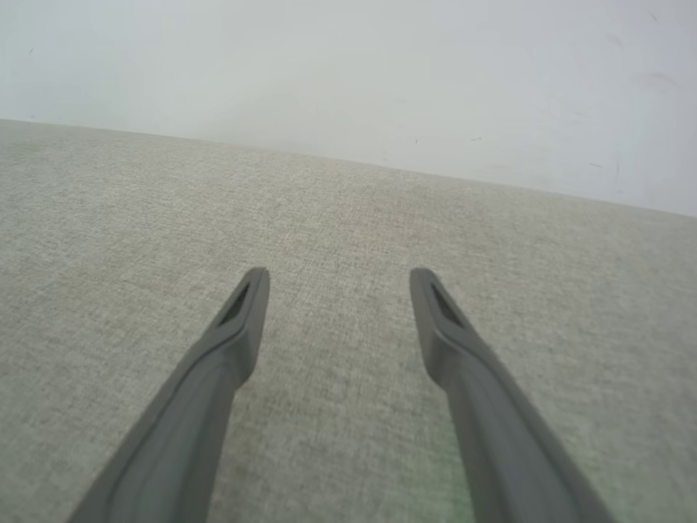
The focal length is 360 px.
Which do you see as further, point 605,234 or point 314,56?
point 314,56

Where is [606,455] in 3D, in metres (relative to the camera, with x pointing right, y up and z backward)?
(0.072, -0.054, -0.098)

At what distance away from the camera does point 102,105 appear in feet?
1.720

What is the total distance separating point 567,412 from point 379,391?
0.057m

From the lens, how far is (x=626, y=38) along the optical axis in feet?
1.120

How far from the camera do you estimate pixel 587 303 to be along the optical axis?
5.87 inches

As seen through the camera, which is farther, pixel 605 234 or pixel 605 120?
pixel 605 120

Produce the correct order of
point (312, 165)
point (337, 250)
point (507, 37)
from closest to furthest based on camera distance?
point (337, 250)
point (312, 165)
point (507, 37)

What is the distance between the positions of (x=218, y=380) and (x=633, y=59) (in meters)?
0.475

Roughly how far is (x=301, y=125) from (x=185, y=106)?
176 millimetres

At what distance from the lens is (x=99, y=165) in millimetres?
231

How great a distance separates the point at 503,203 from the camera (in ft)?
0.763

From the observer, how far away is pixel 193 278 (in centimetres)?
14.1

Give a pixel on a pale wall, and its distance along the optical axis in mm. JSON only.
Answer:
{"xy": [336, 73], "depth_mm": 421}

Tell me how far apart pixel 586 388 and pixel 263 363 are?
10.4 centimetres

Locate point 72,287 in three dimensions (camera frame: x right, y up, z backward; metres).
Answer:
(-0.107, -0.010, -0.132)

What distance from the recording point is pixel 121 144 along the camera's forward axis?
0.268 meters

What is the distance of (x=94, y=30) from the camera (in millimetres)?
458
